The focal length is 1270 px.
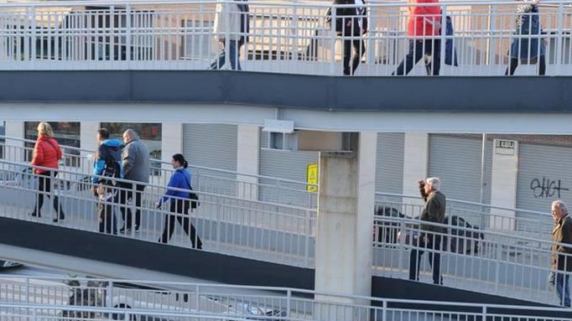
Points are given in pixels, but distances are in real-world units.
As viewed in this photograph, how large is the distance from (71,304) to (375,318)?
416cm

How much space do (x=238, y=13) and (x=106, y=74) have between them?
1937 mm

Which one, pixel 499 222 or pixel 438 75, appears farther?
pixel 499 222

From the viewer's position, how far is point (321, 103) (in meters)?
15.9

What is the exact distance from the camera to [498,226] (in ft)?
100

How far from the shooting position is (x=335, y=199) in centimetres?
1916

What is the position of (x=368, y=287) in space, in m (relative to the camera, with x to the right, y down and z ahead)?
(1.24, 1.89, 18.98)

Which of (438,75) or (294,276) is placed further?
(294,276)

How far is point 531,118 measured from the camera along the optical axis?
50.0ft

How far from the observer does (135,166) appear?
1842 cm

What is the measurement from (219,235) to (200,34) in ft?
11.2

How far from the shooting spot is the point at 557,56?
594 inches

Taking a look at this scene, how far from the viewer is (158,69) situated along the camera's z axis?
16499mm

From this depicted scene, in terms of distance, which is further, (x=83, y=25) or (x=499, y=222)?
(x=499, y=222)

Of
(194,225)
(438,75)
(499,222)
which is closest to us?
(438,75)

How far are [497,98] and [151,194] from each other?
5680 millimetres

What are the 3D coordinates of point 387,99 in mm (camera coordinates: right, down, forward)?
(1254, -754, 15642)

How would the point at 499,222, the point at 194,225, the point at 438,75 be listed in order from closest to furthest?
the point at 438,75 < the point at 194,225 < the point at 499,222

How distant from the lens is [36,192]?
60.5 feet

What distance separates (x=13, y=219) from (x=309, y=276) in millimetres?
4436

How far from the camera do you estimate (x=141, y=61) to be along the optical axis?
16.7 m

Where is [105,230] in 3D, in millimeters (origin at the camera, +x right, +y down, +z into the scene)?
(-2623, 1010, 18395)

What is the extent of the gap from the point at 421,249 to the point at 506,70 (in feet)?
9.74
